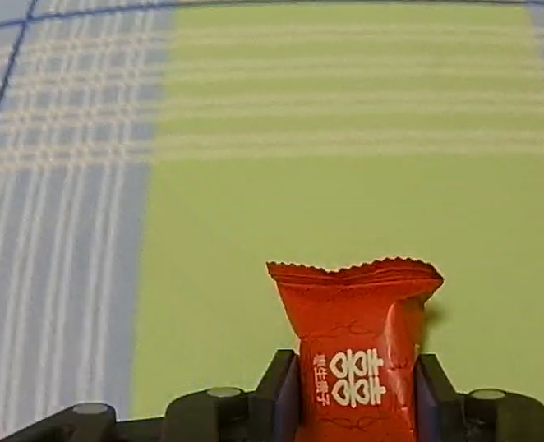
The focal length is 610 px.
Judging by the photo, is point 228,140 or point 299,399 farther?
point 228,140

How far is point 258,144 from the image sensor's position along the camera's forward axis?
0.21m

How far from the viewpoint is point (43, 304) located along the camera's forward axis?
192mm

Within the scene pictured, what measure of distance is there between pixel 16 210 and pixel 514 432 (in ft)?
0.60

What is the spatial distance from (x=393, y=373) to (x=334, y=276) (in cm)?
3.0

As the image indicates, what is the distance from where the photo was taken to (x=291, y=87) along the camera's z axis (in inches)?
8.69

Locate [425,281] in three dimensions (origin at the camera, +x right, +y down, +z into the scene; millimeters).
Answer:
(38, 15, 149)

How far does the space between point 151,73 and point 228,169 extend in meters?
0.06

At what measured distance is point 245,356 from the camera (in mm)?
179

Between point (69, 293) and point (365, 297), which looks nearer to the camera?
point (365, 297)

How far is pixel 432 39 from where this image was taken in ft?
0.74

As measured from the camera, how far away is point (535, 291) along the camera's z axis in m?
0.18

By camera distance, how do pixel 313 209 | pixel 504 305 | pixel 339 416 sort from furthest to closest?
1. pixel 313 209
2. pixel 504 305
3. pixel 339 416

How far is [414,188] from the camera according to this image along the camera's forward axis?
19.8cm

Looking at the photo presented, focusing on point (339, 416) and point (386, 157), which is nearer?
point (339, 416)

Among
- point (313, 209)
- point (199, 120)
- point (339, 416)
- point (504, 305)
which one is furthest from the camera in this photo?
point (199, 120)

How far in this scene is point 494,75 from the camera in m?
0.22

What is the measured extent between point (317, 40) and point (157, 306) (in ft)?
0.38

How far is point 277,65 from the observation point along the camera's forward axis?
226 mm

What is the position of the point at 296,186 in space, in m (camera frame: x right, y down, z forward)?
(0.008, -0.011, 0.202)

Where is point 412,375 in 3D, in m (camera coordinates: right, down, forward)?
(0.032, 0.036, 0.137)

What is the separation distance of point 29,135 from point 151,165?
0.182ft

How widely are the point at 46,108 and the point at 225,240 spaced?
0.10 meters
